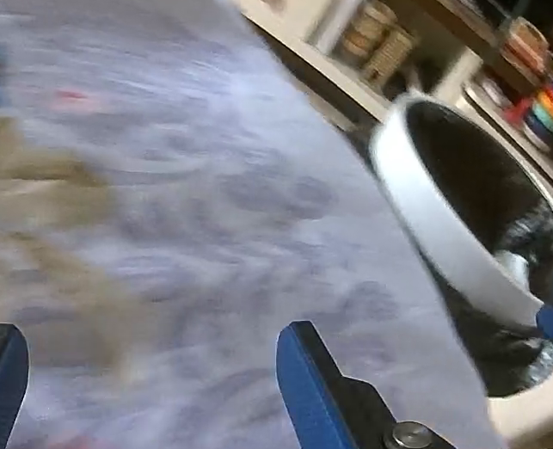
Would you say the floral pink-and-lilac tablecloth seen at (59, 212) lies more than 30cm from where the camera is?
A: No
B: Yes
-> A
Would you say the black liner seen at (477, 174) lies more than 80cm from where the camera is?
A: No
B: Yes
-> A
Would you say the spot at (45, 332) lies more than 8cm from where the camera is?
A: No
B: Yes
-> B
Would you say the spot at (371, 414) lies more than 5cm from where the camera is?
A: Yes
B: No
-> A
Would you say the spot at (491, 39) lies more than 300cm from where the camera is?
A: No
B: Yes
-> A
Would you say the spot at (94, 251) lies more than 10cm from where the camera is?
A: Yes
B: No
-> A
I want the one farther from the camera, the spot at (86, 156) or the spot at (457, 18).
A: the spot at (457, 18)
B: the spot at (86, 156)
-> A
